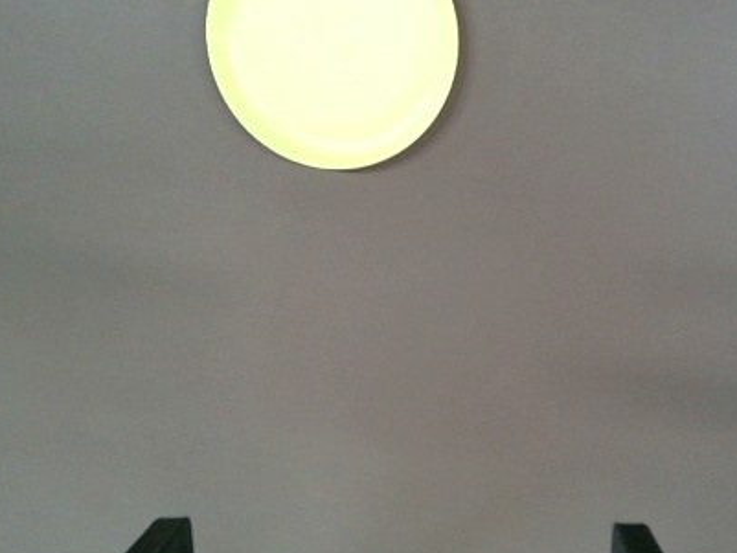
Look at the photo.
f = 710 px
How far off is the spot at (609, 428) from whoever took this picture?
23.4 inches
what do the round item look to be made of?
It looks like smooth plastic, though it could be another glossy material.
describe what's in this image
A pale yellow round plate, cut off by the top edge, sits on a plain grey surface, with two dark gripper tips showing at the bottom.
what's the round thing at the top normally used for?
Serving or eating food
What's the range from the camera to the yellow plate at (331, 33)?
21.1 inches
